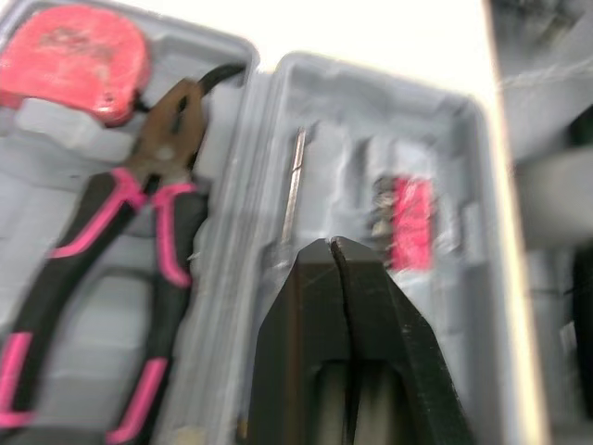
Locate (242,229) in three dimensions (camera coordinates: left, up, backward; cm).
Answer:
(2.3, -0.3, -15.0)

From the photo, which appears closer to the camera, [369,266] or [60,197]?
[369,266]

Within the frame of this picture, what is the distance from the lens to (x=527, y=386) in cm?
16.3

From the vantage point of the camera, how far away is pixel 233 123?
0.562 ft

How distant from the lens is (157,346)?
0.128m

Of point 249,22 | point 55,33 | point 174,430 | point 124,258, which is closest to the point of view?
point 174,430

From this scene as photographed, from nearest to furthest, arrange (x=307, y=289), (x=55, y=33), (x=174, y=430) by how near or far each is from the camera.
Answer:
(x=307, y=289) < (x=174, y=430) < (x=55, y=33)

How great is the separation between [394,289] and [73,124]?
0.501 feet

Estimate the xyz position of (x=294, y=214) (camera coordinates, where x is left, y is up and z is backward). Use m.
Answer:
(0.002, 0.003, -0.159)

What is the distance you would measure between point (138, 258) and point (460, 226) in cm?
14.7

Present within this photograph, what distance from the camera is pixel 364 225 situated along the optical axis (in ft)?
0.551

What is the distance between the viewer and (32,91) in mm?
155

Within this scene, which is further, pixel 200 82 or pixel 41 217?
pixel 200 82

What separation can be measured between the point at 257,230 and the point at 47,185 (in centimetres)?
8.9

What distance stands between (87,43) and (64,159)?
57 mm

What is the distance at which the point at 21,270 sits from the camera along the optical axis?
135mm

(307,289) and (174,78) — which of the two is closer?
(307,289)

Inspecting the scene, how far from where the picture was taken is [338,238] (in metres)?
0.094

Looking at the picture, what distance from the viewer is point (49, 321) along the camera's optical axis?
12.5 cm

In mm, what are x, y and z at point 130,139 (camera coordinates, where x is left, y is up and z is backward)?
(75, 36, -160)

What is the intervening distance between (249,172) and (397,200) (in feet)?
0.228

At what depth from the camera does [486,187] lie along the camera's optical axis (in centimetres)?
18.4

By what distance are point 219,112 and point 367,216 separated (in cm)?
8.5
